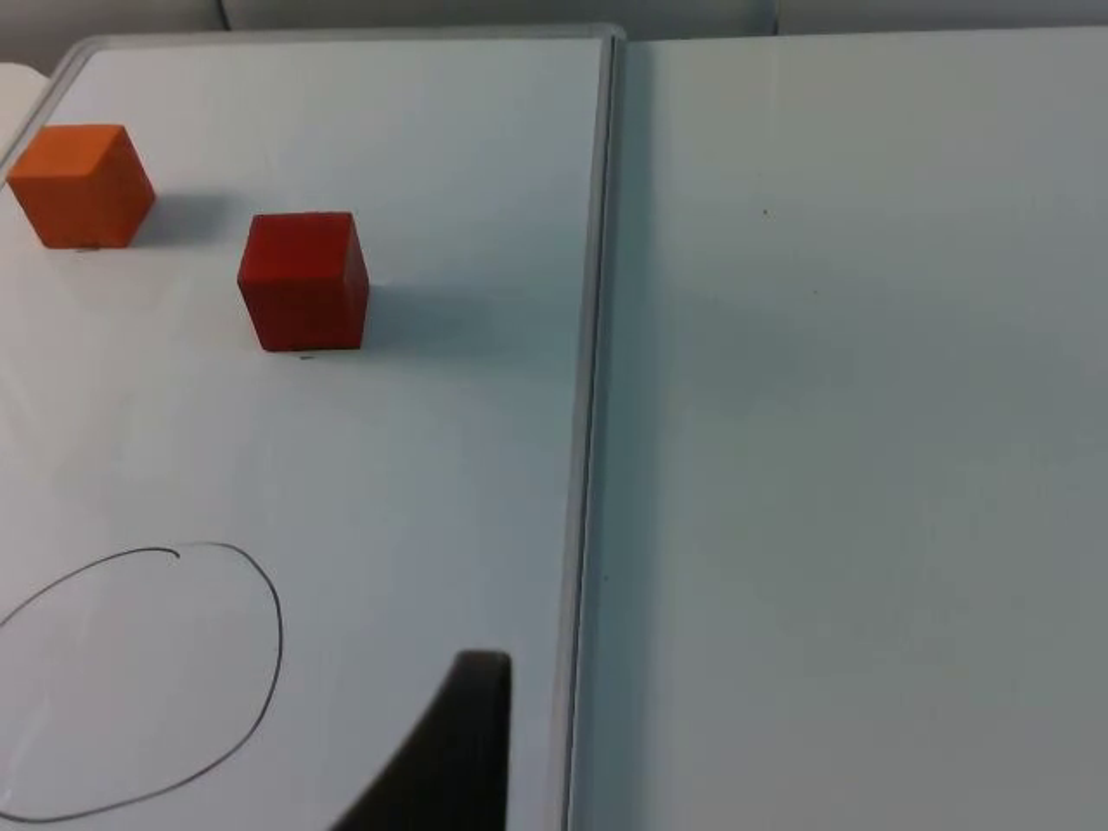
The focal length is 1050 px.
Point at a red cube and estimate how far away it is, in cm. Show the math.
Pixel: (303, 279)
Edges: (300, 213), (305, 349)
Span in the image = √((305 - 300)² + (349 - 213)²) = 136 px
Physical span ≈ 6.8 cm
Depth = focal length · physical span / span in the image = 1050 · 6.8 / 136 = 52.5 cm
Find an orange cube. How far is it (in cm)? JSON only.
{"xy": [78, 182], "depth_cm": 57.6}
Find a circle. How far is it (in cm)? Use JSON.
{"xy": [130, 677], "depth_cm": 42.9}
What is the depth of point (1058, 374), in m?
0.504
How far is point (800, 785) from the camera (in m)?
0.385
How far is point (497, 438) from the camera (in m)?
0.499
